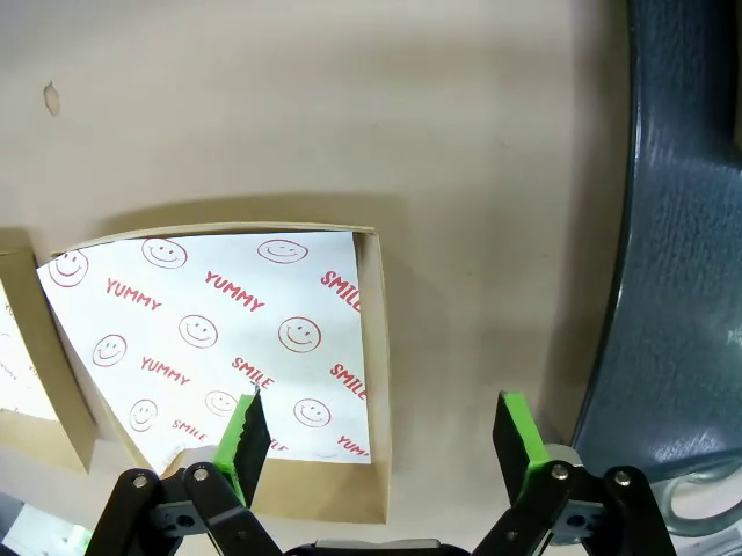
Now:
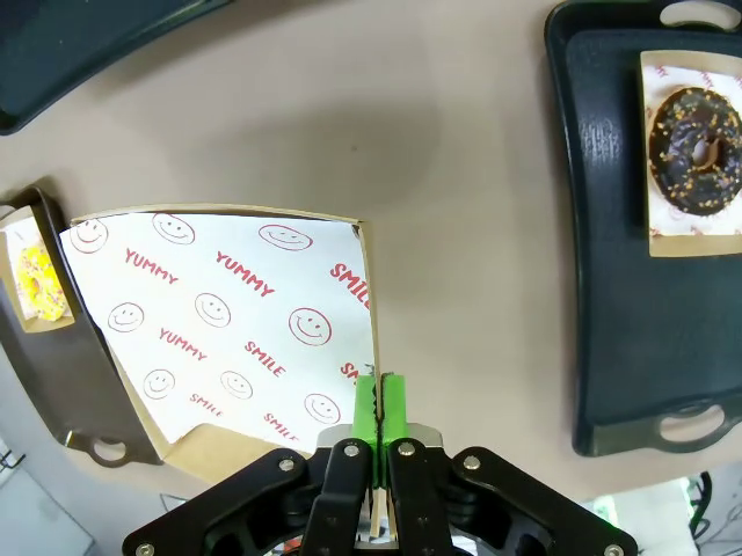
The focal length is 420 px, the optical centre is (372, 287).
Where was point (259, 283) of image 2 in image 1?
moved
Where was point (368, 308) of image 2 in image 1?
moved
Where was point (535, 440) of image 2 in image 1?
[470, 509]
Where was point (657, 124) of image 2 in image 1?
out of view
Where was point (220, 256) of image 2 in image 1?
moved
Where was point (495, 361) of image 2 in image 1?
[414, 370]
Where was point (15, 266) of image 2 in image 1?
out of view
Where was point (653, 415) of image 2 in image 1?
[666, 478]
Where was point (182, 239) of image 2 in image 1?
moved
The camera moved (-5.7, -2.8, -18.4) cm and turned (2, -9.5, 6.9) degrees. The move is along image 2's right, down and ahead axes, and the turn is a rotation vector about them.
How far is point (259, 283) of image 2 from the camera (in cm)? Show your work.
Match in image 1: it moved, so can't triangulate
Depth by eye ≈ 14.8 cm
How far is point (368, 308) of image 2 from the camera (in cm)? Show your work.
Match in image 1: it moved, so can't triangulate
Depth by eye ≈ 14.4 cm
